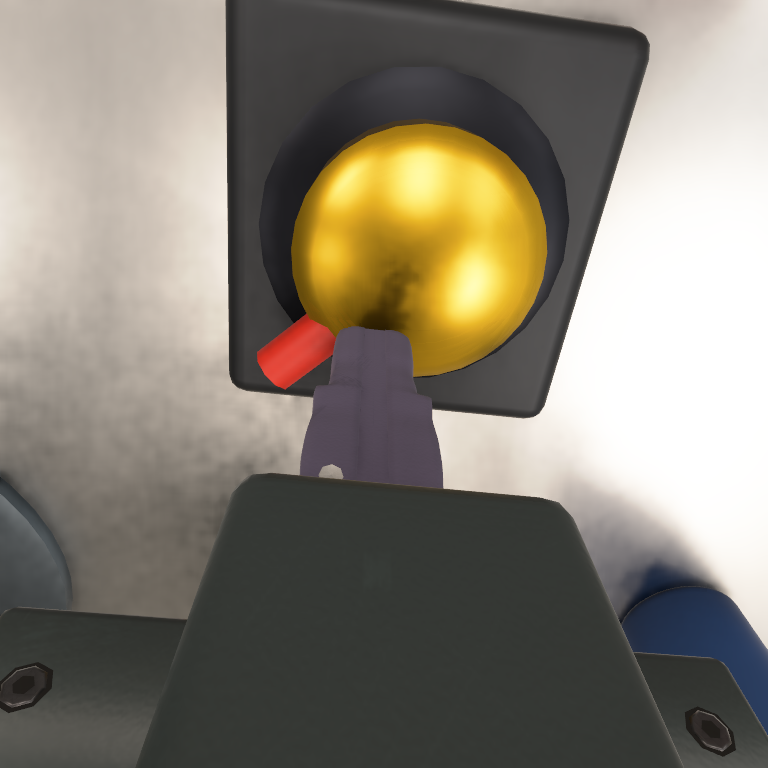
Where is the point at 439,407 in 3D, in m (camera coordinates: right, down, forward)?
(0.022, 0.009, 0.225)

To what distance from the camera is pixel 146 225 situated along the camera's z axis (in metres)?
0.21

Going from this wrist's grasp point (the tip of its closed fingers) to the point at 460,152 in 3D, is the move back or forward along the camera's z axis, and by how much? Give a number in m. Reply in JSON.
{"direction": "back", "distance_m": 0.021}

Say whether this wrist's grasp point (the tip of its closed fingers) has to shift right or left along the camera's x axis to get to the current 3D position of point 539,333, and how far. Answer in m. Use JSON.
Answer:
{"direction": "right", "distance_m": 0.062}

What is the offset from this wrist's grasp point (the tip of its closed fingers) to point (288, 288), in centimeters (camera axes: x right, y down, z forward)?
(-2.9, -2.4, 2.5)

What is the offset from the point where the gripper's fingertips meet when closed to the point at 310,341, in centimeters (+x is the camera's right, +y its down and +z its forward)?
(-1.9, -0.4, 0.6)

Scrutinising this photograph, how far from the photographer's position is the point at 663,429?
9.94 inches

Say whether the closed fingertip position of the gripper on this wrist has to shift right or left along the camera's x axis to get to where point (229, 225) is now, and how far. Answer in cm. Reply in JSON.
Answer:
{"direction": "left", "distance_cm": 4.9}

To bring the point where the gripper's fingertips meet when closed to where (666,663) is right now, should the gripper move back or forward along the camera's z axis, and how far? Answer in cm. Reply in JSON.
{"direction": "back", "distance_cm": 10.5}

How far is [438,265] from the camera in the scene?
159 millimetres

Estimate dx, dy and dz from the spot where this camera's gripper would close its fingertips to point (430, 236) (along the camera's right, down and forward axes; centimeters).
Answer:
(1.7, -3.2, -1.3)

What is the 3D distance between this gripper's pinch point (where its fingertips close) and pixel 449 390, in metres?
0.06

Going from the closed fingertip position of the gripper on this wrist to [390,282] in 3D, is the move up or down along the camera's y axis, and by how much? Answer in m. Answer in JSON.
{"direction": "up", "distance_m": 0.020}

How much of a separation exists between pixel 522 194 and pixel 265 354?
0.300 feet

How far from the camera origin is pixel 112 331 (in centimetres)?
22.6

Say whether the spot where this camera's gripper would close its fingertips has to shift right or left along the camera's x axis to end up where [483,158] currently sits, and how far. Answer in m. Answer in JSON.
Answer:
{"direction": "right", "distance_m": 0.030}

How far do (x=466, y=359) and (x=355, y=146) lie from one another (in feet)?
0.23

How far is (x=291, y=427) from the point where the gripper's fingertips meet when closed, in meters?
0.09

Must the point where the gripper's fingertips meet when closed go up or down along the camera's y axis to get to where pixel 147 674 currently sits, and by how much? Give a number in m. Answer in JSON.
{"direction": "down", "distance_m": 0.037}

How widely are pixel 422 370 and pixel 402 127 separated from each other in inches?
2.82
